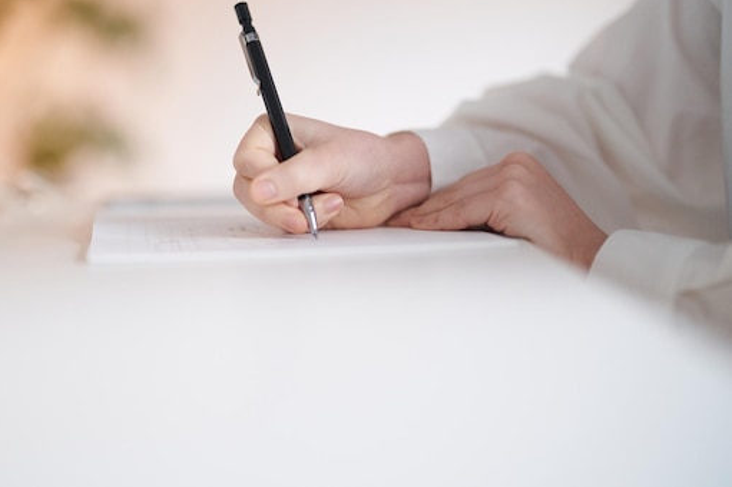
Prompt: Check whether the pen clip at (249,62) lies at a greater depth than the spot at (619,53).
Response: no

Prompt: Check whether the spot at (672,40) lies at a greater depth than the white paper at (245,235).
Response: yes

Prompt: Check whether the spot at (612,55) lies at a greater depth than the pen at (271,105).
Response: yes

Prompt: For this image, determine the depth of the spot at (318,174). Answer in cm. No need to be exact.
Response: 88 centimetres

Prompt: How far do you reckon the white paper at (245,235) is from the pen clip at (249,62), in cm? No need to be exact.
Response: 11 centimetres

